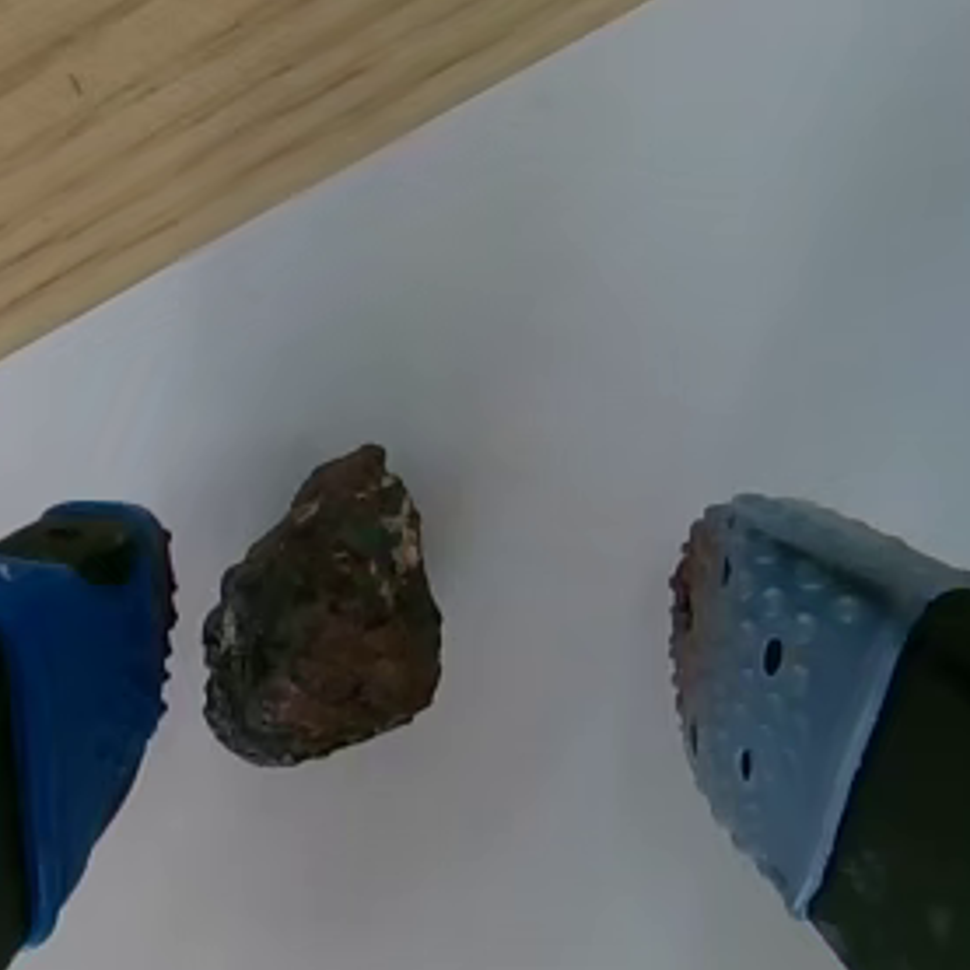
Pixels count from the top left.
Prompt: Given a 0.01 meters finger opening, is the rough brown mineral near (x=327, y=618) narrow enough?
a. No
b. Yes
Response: a

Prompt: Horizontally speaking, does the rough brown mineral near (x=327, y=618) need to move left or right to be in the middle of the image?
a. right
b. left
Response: a

